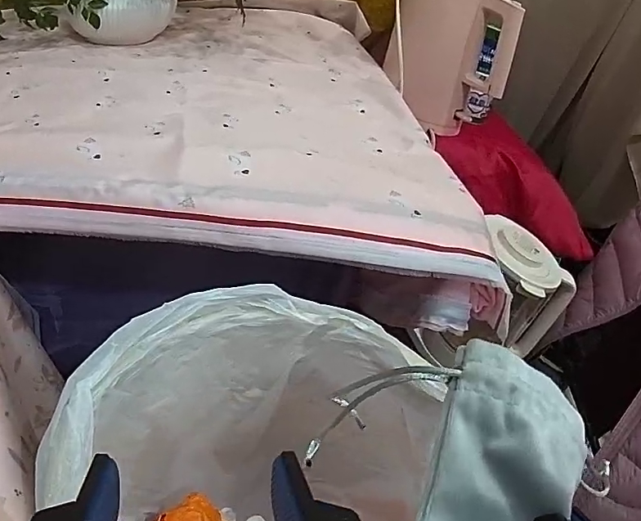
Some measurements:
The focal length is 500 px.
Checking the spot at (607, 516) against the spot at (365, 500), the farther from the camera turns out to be the spot at (607, 516).
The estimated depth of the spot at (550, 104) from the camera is 1019 millimetres.
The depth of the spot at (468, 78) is 713 millimetres.
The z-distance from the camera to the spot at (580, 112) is 944 millimetres.
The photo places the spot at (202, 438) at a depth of 342 millimetres.
